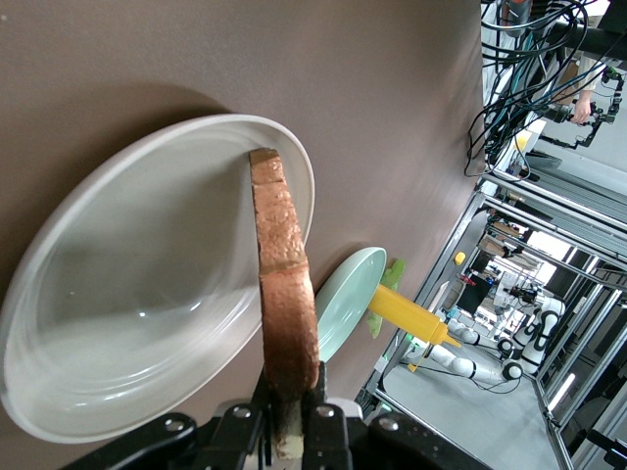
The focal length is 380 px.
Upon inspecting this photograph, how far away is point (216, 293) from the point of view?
0.860 feet

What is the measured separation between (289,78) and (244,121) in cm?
6.7

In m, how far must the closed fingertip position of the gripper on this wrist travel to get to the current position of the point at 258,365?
0.28

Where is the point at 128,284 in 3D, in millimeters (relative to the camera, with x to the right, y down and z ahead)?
(-96, 23, 192)

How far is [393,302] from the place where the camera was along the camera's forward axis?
613 mm

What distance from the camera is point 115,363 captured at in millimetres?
209

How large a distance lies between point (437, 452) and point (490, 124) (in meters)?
0.94

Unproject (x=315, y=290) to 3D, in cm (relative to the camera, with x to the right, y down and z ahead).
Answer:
(-0.1, 6.1, 45.4)

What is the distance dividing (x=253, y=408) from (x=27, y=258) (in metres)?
0.10

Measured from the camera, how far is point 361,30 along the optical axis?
0.27 m

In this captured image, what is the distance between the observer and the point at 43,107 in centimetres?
12.9

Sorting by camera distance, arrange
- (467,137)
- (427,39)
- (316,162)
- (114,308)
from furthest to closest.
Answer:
1. (467,137)
2. (427,39)
3. (316,162)
4. (114,308)

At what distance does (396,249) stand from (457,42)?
1.245 feet

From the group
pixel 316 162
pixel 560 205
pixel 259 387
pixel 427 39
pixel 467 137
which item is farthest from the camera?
pixel 560 205

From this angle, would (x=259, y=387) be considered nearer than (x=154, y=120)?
Yes

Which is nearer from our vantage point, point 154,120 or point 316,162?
point 154,120

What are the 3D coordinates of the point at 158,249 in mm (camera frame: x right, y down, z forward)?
(-83, 5, 198)

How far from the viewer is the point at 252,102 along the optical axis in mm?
211

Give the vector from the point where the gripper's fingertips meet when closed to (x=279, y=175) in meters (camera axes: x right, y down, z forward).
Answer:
(-0.007, -0.092, 0.016)

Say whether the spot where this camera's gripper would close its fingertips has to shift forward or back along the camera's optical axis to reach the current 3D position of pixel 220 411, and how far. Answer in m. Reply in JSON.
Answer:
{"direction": "back", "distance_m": 0.039}

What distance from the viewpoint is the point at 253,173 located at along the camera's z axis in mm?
181

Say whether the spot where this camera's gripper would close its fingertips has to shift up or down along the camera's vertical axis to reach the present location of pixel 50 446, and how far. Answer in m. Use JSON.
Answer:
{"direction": "down", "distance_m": 0.055}

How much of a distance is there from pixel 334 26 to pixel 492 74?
572 mm

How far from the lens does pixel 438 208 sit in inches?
35.22

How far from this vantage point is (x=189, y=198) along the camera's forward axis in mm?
198

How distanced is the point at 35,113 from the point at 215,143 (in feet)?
0.24

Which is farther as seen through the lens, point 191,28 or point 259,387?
point 191,28
